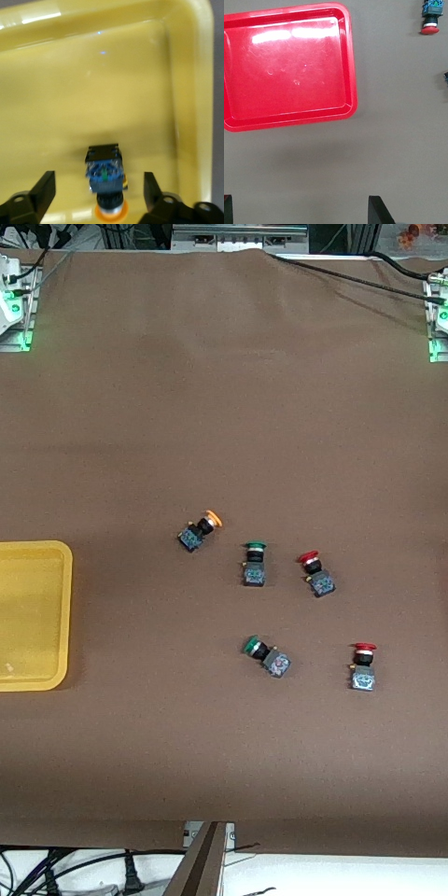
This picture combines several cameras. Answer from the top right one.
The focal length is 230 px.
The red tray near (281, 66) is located 0.428 m from the end effector's fingertips.
